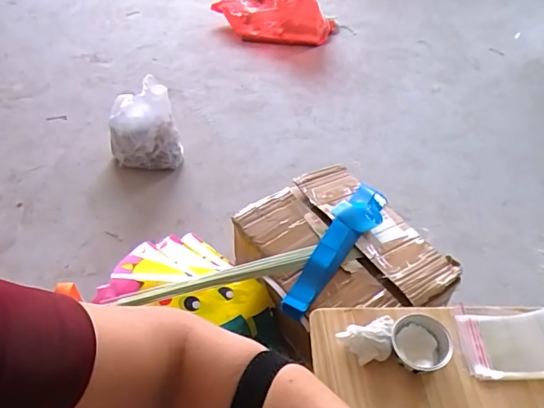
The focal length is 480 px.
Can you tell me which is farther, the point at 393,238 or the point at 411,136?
the point at 411,136

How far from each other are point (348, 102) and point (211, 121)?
56.4 cm

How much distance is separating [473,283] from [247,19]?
1727mm

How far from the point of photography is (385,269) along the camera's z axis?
1.011m

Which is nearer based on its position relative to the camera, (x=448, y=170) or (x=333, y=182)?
(x=333, y=182)

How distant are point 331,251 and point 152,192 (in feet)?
2.662

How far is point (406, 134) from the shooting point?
1841mm

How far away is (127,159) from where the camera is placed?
1.667m

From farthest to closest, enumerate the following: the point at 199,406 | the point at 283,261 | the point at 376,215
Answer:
the point at 376,215, the point at 283,261, the point at 199,406

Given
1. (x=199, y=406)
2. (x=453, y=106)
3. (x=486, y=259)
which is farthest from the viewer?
(x=453, y=106)

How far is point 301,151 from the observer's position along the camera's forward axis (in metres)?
1.827

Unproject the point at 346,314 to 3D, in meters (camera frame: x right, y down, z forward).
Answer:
(0.114, 0.168, 0.723)

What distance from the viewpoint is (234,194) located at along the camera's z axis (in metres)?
1.604

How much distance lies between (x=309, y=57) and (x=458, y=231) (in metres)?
1.207

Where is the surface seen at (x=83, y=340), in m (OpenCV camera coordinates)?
(-0.107, 0.077, 0.269)

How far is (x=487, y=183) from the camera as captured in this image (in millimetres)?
1750

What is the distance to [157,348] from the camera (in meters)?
0.299

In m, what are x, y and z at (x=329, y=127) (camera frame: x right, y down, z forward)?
(0.233, -0.310, 1.920)

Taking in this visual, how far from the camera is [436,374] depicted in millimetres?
664

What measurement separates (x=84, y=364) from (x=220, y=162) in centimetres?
149.8

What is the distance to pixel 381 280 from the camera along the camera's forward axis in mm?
995

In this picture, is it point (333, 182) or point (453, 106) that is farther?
point (453, 106)

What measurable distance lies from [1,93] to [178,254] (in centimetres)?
125.0
